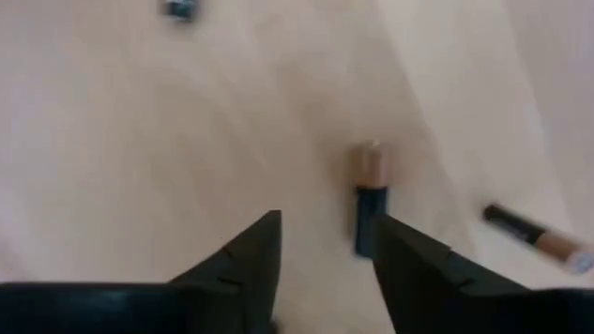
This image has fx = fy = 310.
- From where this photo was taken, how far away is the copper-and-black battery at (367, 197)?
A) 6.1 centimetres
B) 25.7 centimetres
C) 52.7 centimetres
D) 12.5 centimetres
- D
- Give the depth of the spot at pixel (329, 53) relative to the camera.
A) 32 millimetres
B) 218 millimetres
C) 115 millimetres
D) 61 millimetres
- C
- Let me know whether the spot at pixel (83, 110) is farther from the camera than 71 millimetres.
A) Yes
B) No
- A
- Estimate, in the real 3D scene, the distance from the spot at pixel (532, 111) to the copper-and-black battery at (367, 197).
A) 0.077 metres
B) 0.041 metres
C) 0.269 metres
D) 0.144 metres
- A
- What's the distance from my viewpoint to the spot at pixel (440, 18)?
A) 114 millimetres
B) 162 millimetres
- A
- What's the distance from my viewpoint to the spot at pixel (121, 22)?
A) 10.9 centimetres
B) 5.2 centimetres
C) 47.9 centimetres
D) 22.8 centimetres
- A
